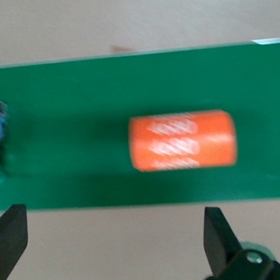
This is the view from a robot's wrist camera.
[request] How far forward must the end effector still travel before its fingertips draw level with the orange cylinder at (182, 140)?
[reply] roughly 67 millimeters
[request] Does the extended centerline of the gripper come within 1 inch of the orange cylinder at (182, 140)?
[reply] no
